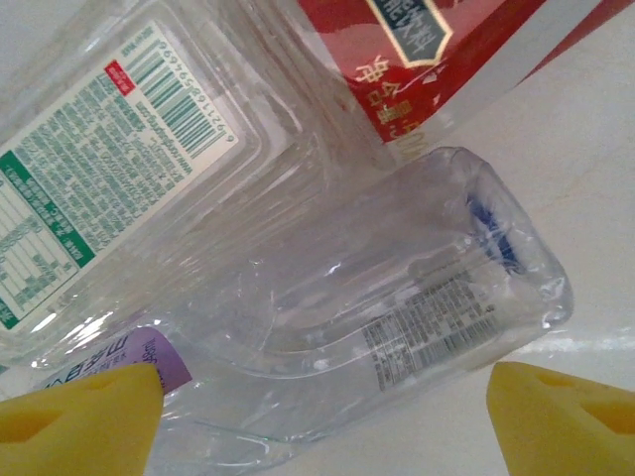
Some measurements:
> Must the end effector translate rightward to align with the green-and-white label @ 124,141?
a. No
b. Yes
a
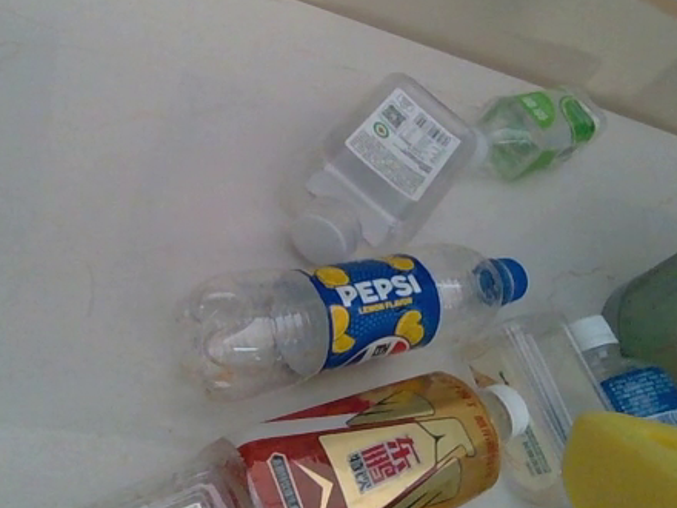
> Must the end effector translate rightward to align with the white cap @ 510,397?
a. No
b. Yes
b
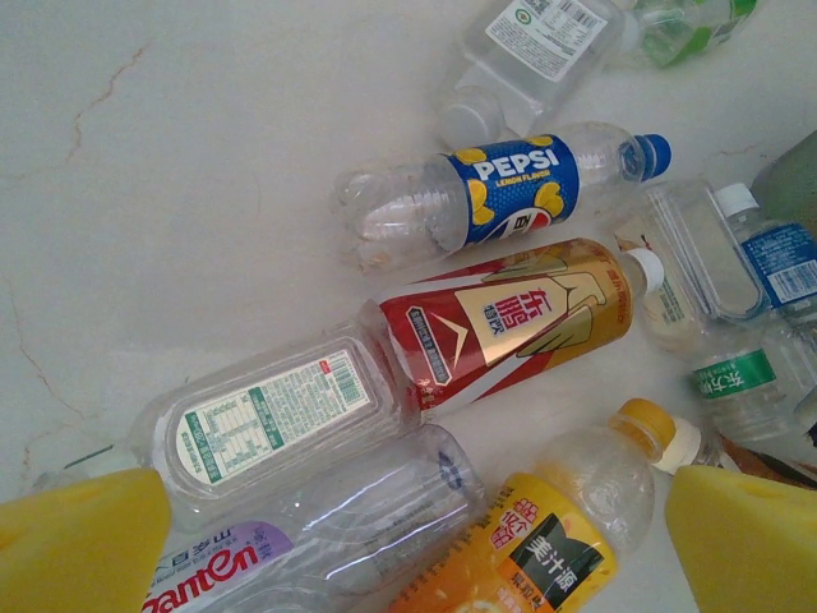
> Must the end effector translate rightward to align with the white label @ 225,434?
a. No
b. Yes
a
